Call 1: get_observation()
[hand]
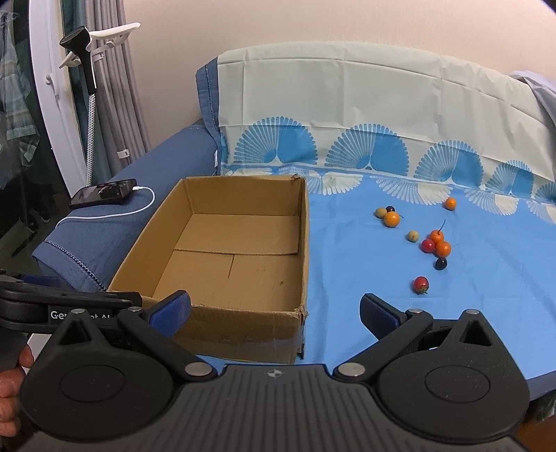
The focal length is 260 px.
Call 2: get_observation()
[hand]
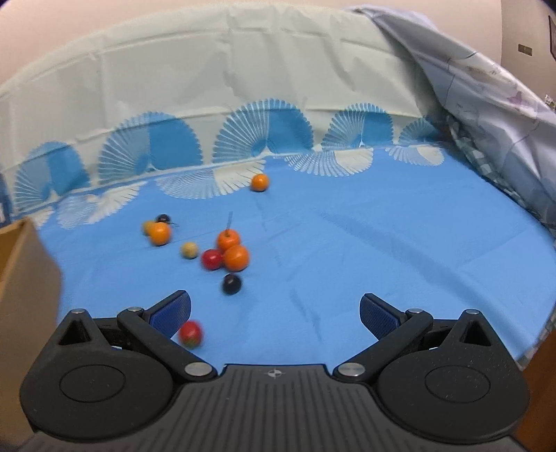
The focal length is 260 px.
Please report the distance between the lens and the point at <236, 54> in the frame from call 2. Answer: About 520 millimeters from the camera.
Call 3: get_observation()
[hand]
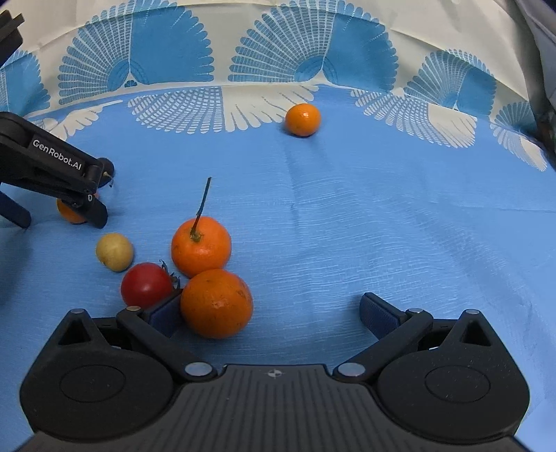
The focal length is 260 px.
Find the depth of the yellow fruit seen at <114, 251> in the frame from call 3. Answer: Looks like 146 millimeters.
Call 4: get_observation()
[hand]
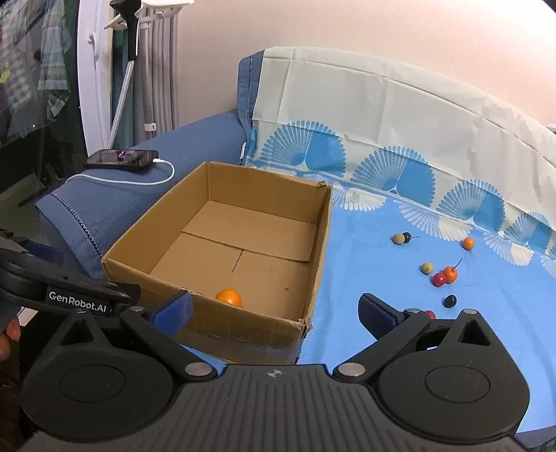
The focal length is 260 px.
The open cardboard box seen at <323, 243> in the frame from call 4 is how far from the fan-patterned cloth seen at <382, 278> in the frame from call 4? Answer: The distance is about 213 millimeters.
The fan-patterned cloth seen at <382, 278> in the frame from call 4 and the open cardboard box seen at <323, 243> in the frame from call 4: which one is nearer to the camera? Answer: Closer: the open cardboard box
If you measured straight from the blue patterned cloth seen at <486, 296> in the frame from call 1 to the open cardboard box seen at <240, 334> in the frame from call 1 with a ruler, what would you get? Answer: About 488 millimeters apart.
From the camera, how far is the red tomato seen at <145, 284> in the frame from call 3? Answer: Close to 131 millimeters.
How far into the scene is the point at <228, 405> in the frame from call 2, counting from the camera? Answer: 45 millimeters.
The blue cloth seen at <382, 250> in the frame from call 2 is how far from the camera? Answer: 389 millimeters, roughly.
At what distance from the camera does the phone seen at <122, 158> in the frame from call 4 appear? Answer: About 445 millimeters from the camera.
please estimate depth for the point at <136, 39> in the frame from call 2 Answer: 423 millimeters or so.
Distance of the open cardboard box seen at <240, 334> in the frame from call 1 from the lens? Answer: Depth: 323 millimeters.
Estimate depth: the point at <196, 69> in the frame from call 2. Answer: The camera is 510 millimeters from the point at <196, 69> in the frame from call 2.
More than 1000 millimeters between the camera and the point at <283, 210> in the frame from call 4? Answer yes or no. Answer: No
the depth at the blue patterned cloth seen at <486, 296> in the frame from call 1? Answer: 395 millimeters.
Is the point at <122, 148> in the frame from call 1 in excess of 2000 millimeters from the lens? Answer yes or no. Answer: No
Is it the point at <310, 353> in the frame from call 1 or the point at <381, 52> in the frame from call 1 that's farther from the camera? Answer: The point at <381, 52> in the frame from call 1, it's more distant.
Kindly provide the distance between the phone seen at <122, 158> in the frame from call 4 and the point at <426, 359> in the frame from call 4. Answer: About 554 millimeters, straight-line.
